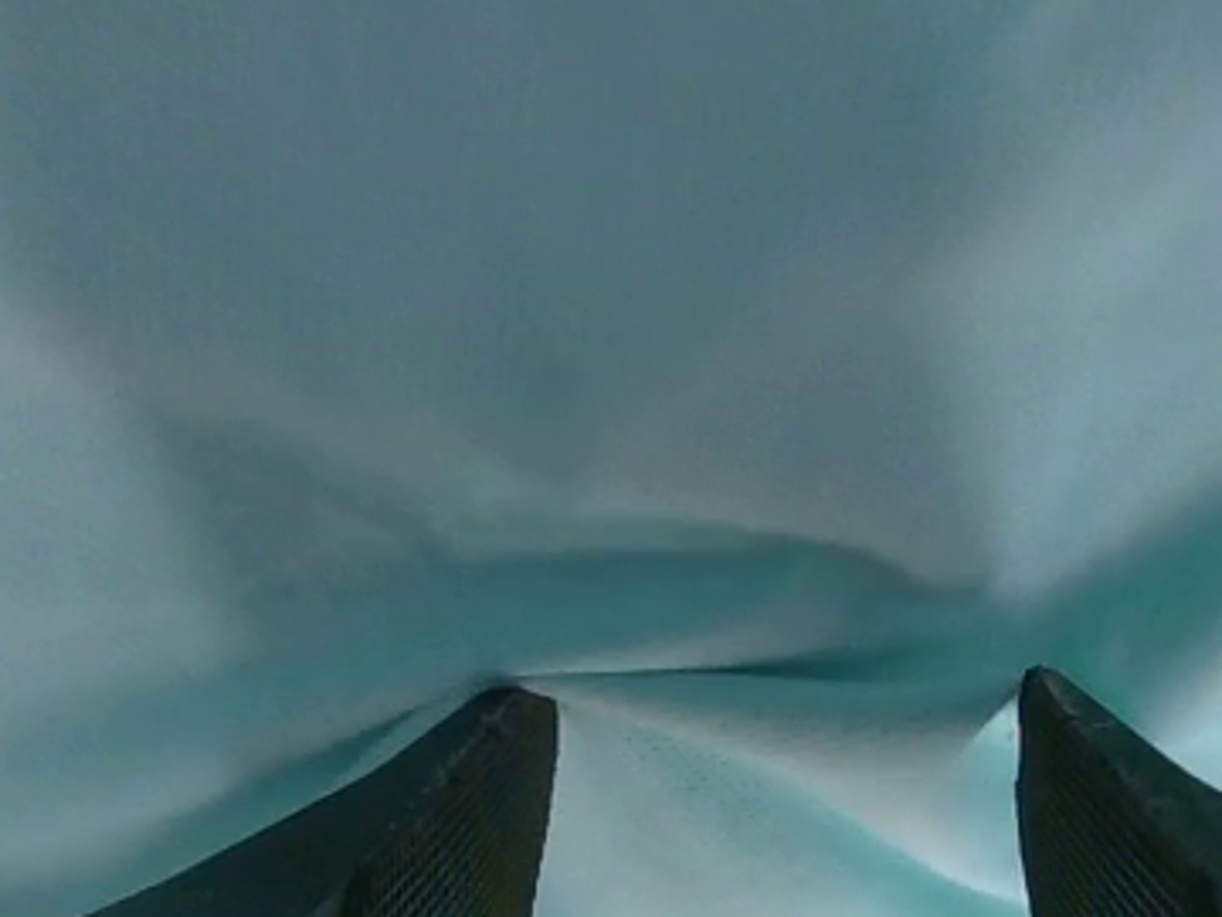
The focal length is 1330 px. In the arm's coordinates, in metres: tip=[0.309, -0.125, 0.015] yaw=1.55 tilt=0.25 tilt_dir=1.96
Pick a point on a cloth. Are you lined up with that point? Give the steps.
Cloth: at (741, 219)
Where the gripper would land: (769, 659)
Offset right in the image ≈ -0.002 m
Offset up in the image ≈ 0.058 m
Image right, in the arm's axes = (cos(yaw), sin(yaw)) = (cos(1.55), sin(1.55)) = (0.021, 1.000)
Image up, in the arm's axes = (-sin(yaw), cos(yaw)) = (-1.000, 0.021)
Move = offset right × image right + offset up × image up = -0.002 × (0.021, 1.000) + 0.058 × (-1.000, 0.021) = (-0.058, -0.001) m
Goal = tip + move = (0.309, -0.125) + (-0.058, -0.001) = (0.251, -0.126) m
Length of the move = √((-0.058)² + (-0.001)²) = 0.058 m
Lined up (within 0.02 m)? 0.058 ≥ 0.02, so no
